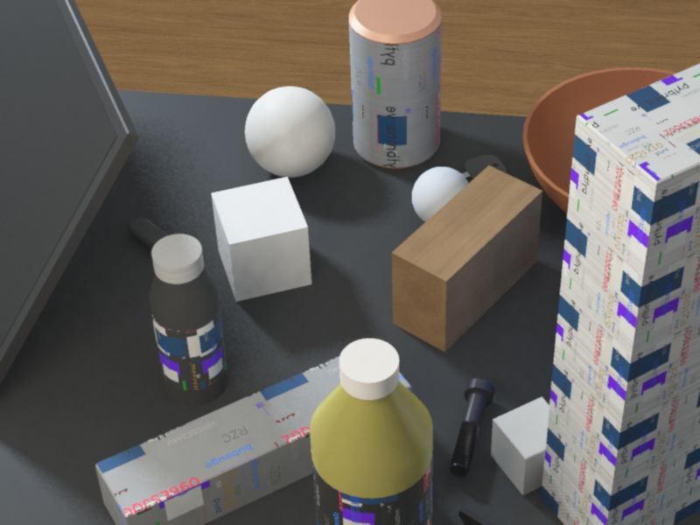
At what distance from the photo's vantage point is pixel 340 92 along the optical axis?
261.4 cm

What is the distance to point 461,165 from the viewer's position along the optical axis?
1133mm

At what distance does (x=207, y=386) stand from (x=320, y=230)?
17.6 centimetres

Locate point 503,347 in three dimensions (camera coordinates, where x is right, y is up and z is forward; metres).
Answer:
(0.102, -0.056, 0.998)

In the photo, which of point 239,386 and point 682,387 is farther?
point 239,386

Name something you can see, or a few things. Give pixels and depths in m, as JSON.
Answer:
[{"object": "bottle", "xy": [372, 444], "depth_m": 0.766}, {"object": "block", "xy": [521, 444], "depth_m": 0.893}]

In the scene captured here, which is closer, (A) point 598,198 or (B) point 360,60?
(A) point 598,198

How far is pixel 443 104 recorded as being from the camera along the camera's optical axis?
8.467 ft

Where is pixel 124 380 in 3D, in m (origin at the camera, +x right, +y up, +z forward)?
(-0.148, -0.077, 0.987)

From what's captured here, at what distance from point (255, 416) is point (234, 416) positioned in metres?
0.013

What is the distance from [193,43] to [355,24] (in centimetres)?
171.1

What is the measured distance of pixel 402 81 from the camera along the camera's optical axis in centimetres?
107.1

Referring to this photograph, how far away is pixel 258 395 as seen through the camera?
0.921 m

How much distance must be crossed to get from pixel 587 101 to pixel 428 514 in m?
0.416

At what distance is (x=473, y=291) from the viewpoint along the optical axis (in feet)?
3.253

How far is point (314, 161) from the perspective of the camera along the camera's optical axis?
109.9 centimetres

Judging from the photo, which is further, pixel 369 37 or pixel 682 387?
pixel 369 37

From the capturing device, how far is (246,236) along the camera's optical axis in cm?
100.4
